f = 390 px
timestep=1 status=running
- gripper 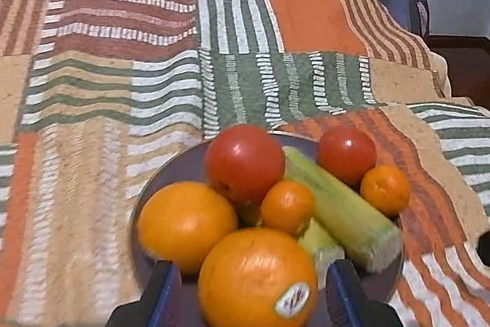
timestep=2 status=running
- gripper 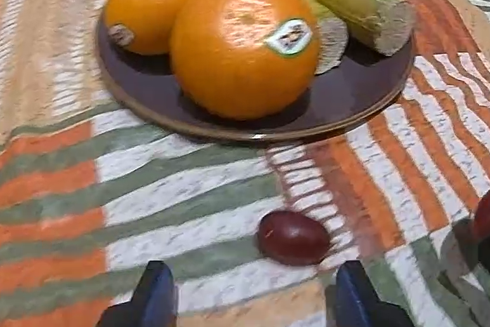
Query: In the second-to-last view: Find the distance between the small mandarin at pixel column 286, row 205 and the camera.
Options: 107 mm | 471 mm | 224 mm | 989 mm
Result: 224 mm
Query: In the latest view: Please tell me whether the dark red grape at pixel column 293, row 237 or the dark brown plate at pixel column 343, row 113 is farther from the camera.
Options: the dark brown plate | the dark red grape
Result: the dark brown plate
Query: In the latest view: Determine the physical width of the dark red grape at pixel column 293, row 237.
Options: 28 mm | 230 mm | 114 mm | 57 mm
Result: 28 mm
